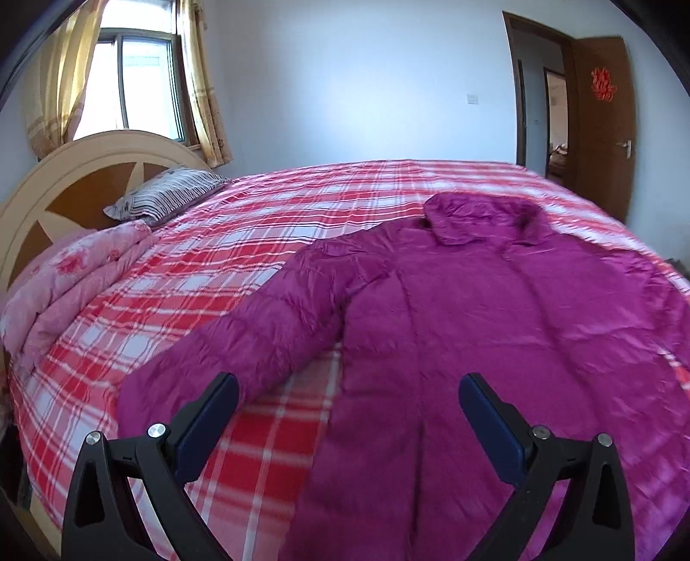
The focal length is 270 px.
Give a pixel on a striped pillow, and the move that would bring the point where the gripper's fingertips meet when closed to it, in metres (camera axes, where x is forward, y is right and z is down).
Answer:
(168, 194), offset (0.754, -0.761, -0.467)

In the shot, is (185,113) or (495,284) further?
(185,113)

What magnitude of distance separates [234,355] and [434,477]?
0.210m

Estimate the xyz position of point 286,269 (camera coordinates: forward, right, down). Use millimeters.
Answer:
(339, -80, -35)

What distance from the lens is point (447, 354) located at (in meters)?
0.225

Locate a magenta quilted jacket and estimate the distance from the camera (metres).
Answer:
(496, 328), 0.234 metres

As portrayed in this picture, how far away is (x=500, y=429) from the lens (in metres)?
0.071

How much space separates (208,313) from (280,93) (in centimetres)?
222.4

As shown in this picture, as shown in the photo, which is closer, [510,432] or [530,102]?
[510,432]

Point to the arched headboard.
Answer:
(65, 186)

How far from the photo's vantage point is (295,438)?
0.194 metres

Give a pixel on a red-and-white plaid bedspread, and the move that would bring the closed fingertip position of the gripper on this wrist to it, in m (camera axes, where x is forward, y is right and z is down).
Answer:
[259, 242], offset (0.385, -0.181, -0.146)

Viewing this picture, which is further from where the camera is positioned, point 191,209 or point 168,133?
point 168,133

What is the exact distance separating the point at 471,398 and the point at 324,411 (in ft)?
0.490

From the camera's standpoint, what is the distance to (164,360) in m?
0.234

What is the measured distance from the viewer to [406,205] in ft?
1.935

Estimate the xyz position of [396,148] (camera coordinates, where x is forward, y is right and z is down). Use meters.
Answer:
(1.915, 0.396, -1.209)

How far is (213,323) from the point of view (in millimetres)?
286

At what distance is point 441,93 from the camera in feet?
5.198

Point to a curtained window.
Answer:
(138,82)

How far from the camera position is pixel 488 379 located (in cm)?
19.5

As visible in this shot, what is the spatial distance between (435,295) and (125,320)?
0.490 meters
